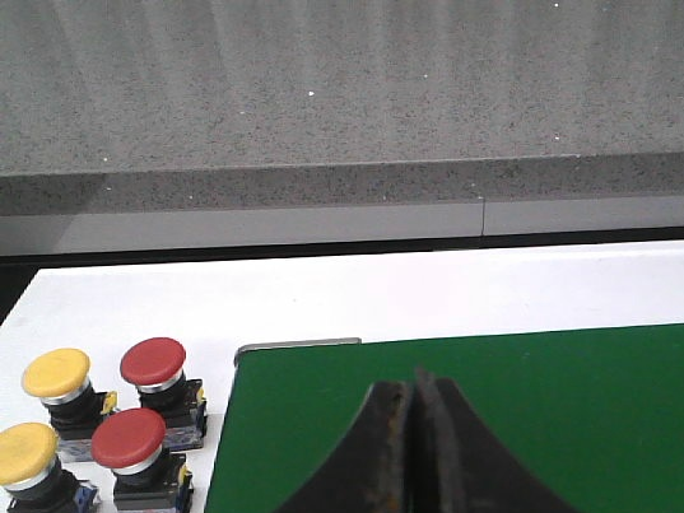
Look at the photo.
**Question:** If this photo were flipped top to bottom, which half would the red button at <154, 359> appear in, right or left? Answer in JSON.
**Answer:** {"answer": "left"}

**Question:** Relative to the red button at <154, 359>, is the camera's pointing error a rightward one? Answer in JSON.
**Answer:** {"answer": "yes"}

